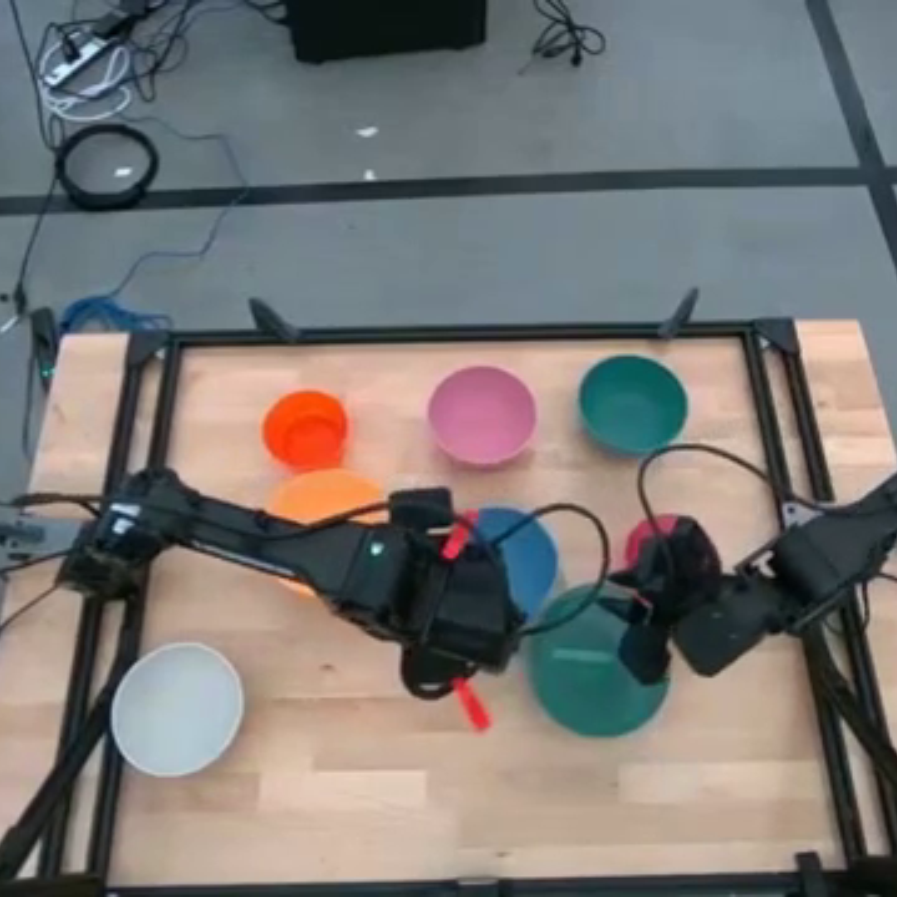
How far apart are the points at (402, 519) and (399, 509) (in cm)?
1.0
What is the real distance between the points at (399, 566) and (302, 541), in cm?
7.9
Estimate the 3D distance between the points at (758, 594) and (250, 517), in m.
0.46
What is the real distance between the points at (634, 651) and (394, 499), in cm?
28.1
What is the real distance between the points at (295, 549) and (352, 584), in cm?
5.9
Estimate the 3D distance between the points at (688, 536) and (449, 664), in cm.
29.8
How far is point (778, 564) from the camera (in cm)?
72.3
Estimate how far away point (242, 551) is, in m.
0.61
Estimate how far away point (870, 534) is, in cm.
70.0
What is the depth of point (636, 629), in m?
0.80
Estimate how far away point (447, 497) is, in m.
0.76
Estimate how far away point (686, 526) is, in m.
0.86
